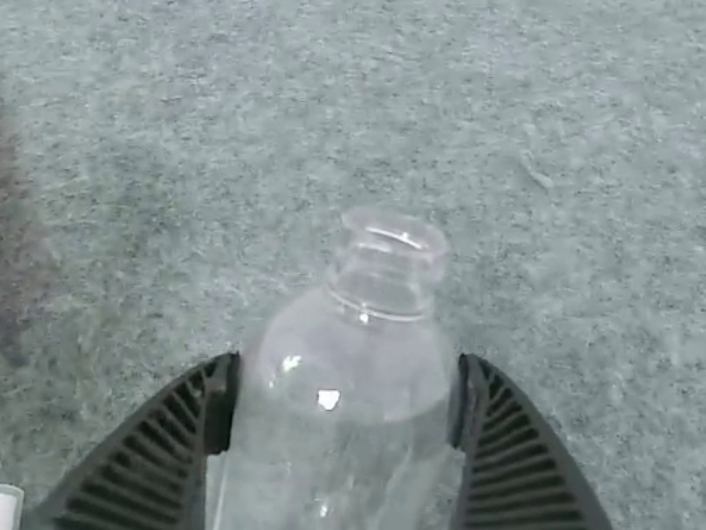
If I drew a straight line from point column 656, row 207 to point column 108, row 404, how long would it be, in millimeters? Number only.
232
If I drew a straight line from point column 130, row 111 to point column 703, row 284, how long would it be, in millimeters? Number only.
257
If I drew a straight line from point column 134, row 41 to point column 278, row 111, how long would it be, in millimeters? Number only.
91
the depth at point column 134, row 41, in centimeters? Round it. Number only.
32
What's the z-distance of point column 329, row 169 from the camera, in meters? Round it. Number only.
0.28
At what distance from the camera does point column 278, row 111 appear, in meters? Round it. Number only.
0.30
